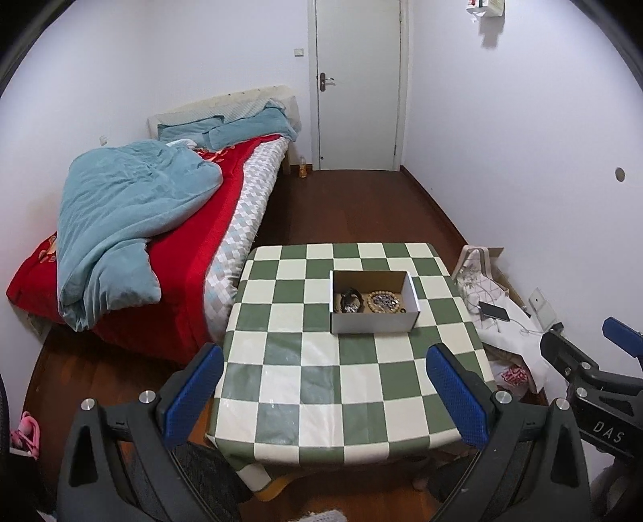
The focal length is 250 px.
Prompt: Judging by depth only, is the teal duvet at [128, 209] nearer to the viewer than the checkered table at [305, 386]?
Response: No.

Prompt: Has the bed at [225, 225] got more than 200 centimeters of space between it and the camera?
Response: No.

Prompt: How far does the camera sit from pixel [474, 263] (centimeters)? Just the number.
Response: 94.5

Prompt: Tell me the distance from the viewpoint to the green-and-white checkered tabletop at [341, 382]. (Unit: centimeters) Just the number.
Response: 43.1

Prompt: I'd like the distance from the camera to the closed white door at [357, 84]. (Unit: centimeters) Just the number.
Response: 182.3

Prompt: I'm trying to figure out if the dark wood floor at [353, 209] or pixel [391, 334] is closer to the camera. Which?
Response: pixel [391, 334]

